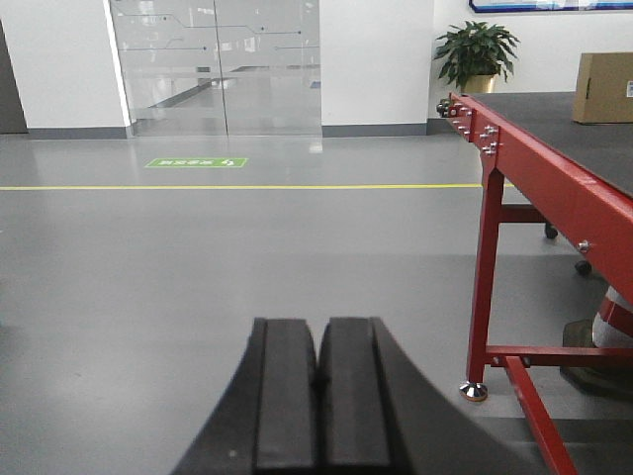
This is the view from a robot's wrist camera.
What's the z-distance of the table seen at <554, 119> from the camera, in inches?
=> 46.3
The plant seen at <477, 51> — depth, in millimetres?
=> 3869
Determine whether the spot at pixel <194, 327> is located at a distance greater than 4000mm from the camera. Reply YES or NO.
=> NO.
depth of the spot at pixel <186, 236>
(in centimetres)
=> 243.8
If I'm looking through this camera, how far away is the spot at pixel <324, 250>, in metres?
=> 2.236
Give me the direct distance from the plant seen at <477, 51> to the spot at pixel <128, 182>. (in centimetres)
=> 279.7
